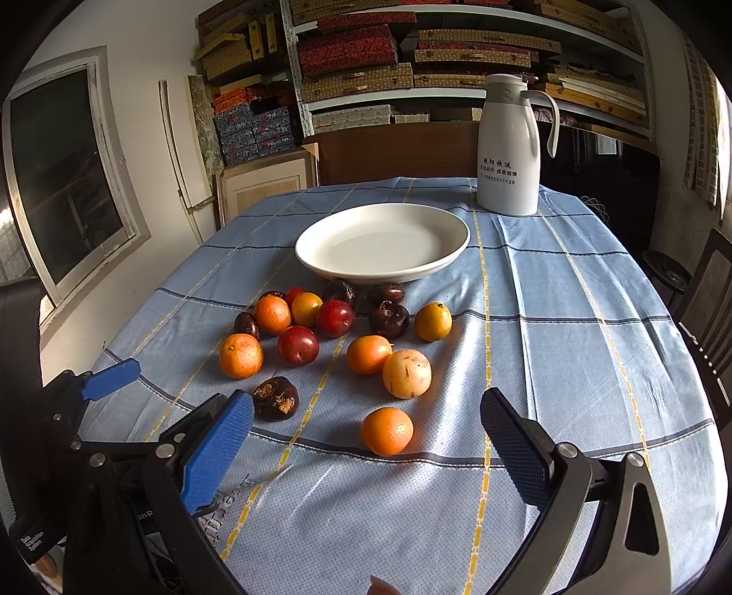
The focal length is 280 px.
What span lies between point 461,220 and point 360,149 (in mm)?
1047

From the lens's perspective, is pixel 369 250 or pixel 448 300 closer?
pixel 448 300

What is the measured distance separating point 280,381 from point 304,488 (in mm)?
97

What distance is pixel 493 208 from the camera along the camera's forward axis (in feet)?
1.689

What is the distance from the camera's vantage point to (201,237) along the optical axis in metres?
1.398

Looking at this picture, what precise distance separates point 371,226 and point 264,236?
236 mm

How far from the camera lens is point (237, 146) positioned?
134.4 cm

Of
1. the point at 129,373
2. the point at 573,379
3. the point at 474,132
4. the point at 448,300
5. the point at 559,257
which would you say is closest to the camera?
the point at 129,373

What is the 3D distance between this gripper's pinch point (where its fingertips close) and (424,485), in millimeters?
101

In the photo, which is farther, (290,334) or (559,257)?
(559,257)

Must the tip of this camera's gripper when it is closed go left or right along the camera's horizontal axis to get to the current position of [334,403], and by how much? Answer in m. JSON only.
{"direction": "left", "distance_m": 0.031}

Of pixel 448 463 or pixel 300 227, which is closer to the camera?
pixel 448 463

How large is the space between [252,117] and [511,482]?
1802 mm

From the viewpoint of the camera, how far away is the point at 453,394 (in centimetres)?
22.4

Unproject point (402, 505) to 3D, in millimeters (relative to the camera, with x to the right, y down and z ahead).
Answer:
(23, 132, 158)

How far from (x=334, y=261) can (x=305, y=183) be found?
1.079 meters

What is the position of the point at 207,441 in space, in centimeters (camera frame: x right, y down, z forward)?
(-5.0, 4.1, 7.1)

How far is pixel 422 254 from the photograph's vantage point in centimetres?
39.7

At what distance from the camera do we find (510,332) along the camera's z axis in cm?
26.9

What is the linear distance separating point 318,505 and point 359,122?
146.3cm

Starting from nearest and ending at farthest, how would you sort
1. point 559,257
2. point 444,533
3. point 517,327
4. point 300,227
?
point 444,533, point 517,327, point 559,257, point 300,227

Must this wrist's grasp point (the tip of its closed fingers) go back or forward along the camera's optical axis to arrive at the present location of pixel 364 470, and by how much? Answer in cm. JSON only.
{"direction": "forward", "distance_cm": 5.4}

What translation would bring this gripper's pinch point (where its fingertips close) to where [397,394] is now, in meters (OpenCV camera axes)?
(0.023, 0.031, 0.095)

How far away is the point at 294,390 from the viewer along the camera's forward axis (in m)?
0.233

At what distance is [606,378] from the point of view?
7.78 inches

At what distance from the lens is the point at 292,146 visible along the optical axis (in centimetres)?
131.2

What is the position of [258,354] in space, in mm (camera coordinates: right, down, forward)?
(-109, 42, 263)
